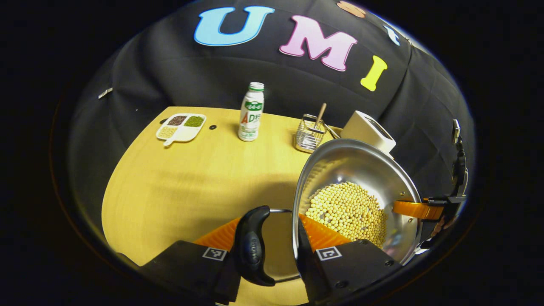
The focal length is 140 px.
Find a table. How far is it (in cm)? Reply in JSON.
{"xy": [178, 178], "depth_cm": 27.0}
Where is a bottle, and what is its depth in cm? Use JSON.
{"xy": [250, 112], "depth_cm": 34.8}
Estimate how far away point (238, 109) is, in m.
0.60
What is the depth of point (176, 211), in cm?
21.1
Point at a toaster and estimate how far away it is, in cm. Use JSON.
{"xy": [366, 130], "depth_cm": 40.6}
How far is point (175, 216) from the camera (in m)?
0.20
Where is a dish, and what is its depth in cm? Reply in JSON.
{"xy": [180, 127], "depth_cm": 37.3}
